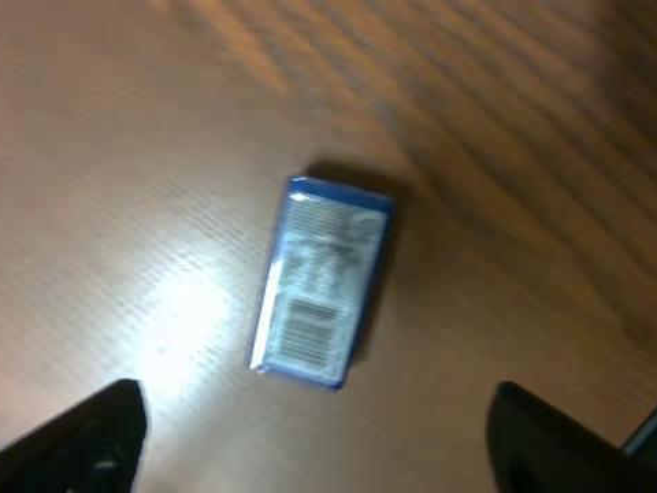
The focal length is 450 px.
A string stretched from the spot at pixel [86, 188] to the spot at pixel [611, 86] would measure 21.6 centimetres.
From where the picture was taken, the spot at pixel [73, 360] is about 20.6 centimetres away.
Measured from the camera, the spot at pixel [360, 381] is 19.4 centimetres away.
The spot at pixel [86, 296] is at a depth of 20.0 centimetres.
